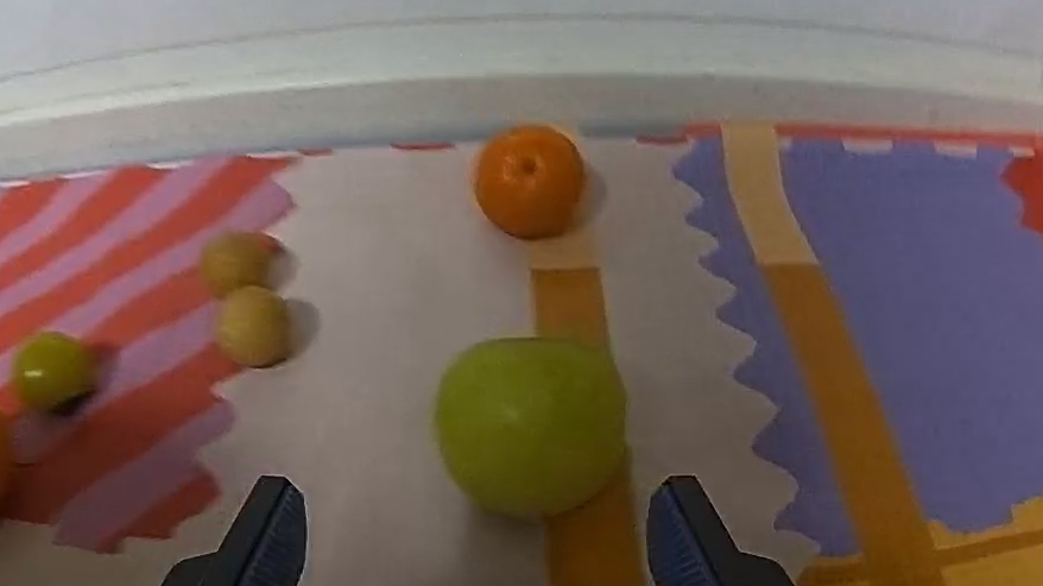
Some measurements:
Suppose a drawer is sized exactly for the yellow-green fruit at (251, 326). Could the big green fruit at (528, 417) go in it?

No.

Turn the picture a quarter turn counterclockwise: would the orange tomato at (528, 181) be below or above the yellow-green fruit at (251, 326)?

Above.

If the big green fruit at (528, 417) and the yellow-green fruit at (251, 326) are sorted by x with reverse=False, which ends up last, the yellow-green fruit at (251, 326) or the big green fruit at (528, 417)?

The big green fruit.

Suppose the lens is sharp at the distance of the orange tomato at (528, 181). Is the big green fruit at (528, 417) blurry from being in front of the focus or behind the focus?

In front of the focus.

